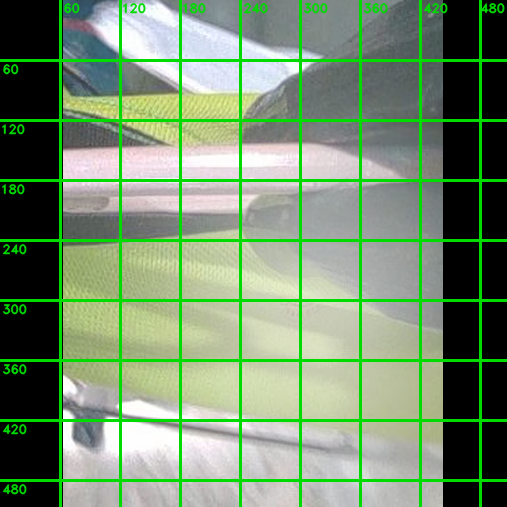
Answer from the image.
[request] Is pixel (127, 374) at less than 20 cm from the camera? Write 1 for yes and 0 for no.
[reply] 1
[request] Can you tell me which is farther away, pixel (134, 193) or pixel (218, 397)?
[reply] The more distant is pixel (218, 397).
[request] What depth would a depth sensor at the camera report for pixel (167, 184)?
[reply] Close to 7.3 cm.
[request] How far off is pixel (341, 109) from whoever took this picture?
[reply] I'd say 6.4 cm.
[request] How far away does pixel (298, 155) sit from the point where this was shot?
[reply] It's roughly 6.9 cm from the lens.
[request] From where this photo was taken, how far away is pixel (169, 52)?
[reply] Pixel (169, 52) sits about 46.3 cm away.
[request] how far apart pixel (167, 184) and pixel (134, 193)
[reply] Best guess: 0.6 cm.
